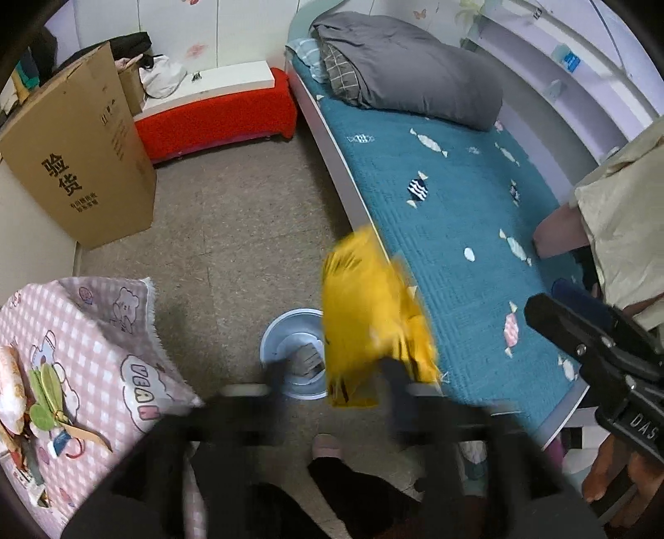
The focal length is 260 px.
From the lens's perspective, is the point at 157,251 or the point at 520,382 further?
the point at 157,251

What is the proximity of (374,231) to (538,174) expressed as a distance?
1.178 m

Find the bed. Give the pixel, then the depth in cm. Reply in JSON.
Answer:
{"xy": [457, 216], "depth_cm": 71.0}

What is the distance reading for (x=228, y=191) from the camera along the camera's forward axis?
1.088 m

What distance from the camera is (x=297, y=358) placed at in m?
0.837

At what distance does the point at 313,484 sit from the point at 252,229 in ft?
3.516

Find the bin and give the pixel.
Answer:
(290, 332)

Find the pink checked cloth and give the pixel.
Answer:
(82, 332)

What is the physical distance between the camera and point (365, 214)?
694mm

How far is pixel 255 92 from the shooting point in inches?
35.14

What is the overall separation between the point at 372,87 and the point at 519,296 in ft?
2.851

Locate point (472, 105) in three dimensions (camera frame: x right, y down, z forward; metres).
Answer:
(0.616, -0.767, 0.825)

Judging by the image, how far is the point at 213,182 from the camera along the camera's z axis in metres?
1.092

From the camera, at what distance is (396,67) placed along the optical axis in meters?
0.677

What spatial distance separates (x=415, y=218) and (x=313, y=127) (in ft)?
2.007

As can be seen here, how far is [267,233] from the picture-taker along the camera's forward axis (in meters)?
1.048

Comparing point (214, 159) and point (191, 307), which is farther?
point (214, 159)

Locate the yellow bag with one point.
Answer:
[374, 319]

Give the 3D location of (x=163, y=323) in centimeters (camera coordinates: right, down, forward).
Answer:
(-66.8, 18.0, 82.7)

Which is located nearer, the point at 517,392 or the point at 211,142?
the point at 517,392

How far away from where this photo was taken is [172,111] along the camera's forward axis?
781 millimetres
